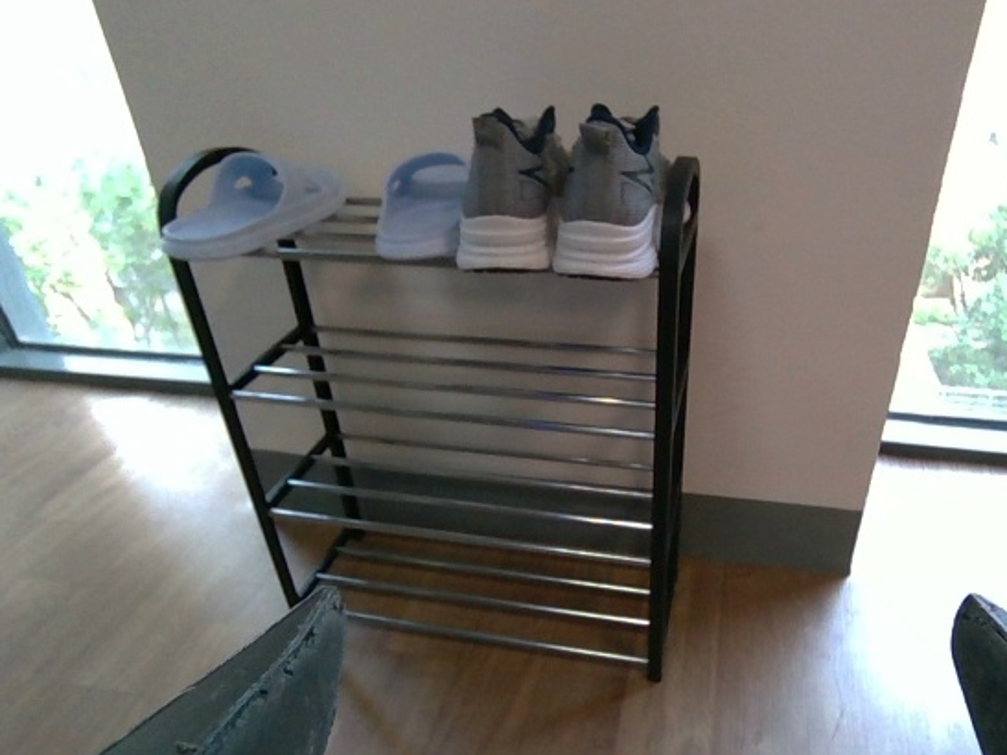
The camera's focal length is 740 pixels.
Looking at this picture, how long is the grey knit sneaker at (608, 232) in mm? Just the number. 128
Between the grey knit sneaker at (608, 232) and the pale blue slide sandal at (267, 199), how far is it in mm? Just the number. 341
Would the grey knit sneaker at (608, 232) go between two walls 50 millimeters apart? No
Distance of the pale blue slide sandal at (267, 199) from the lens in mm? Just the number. 684
